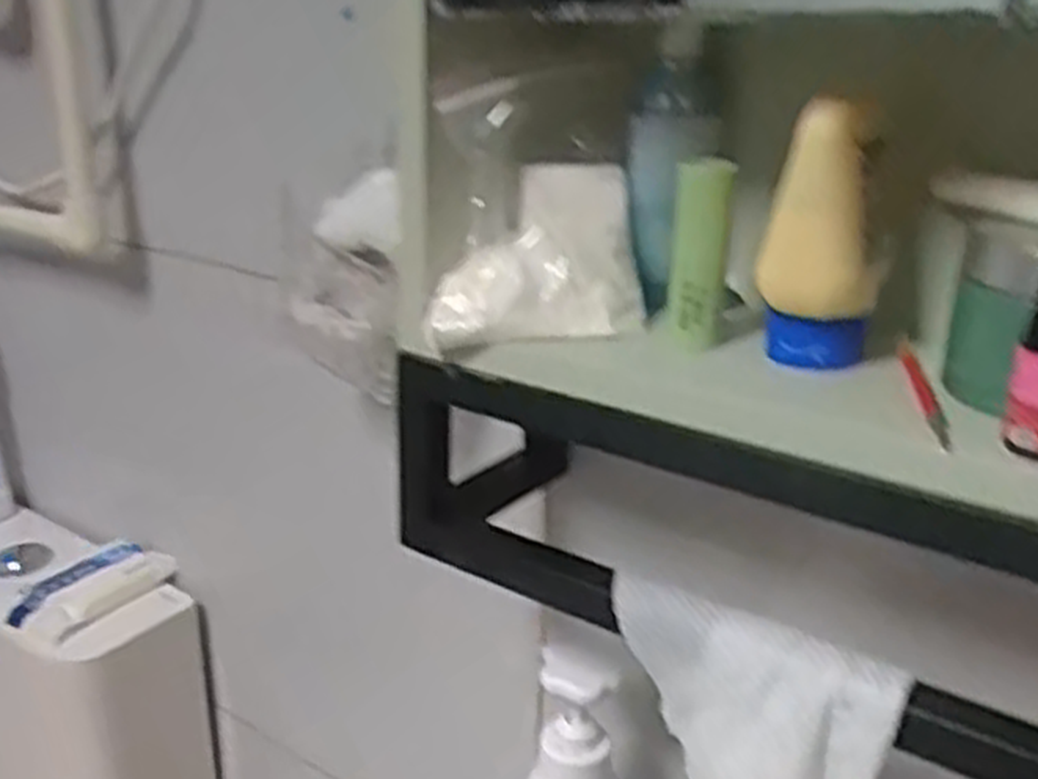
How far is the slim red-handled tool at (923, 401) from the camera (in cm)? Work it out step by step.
Edges: (901, 342), (949, 451)
Real span across the view ≈ 4.3 cm
Apparent span = √((949 − 901)² + (451 − 342)²) = 119 px
Focal length ≈ 1080 px
Distance = focal length × real span / apparent span = 1080 × 4.3 / 119 = 39.0 cm
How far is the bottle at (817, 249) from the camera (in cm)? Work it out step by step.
Edges: (817, 96), (817, 371)
Real span across the view ≈ 9.9 cm
Apparent span = 371 − 96 = 275 px
Distance = focal length × real span / apparent span = 1080 × 9.9 / 275 = 38.9 cm
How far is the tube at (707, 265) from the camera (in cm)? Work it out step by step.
Edges: (709, 157), (691, 350)
Real span across the view ≈ 7.6 cm
Apparent span = √((709 − 691)² + (350 − 157)²) = 194 px
Distance = focal length × real span / apparent span = 1080 × 7.6 / 194 = 42.3 cm
